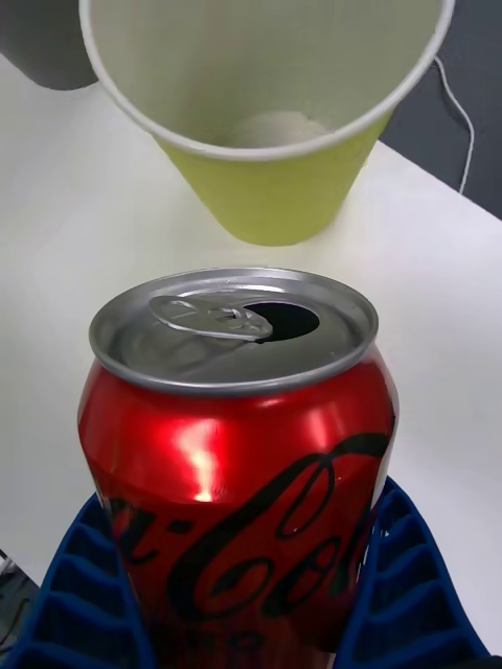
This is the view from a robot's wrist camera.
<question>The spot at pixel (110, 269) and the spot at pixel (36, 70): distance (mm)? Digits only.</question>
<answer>240</answer>
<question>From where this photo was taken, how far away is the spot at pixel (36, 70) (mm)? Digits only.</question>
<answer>460</answer>
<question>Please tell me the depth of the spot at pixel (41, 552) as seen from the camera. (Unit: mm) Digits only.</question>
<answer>432</answer>
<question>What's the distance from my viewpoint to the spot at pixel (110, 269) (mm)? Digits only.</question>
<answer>468</answer>
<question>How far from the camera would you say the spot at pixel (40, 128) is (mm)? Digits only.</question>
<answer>501</answer>
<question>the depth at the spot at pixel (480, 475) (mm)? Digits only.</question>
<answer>392</answer>
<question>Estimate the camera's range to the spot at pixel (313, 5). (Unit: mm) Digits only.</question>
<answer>324</answer>
